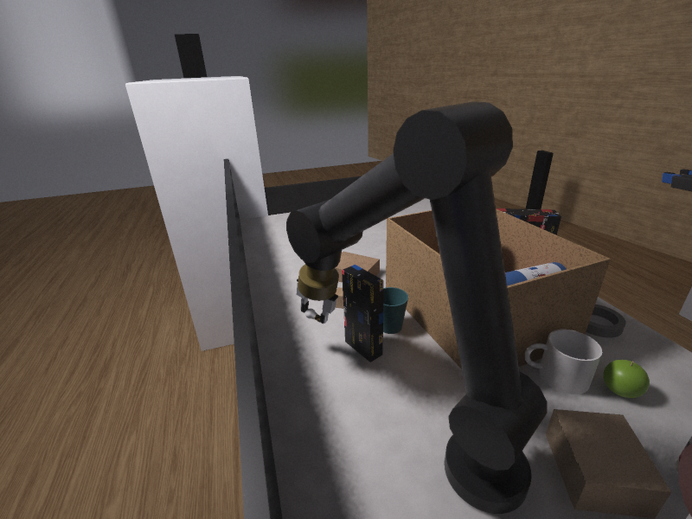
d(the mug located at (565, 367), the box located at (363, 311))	0.398 metres
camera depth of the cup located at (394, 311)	0.854 metres
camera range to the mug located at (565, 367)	0.698 metres
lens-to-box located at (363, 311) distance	0.768 metres
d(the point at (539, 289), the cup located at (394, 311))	0.307 metres
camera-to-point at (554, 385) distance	0.727 metres
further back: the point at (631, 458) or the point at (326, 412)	the point at (326, 412)
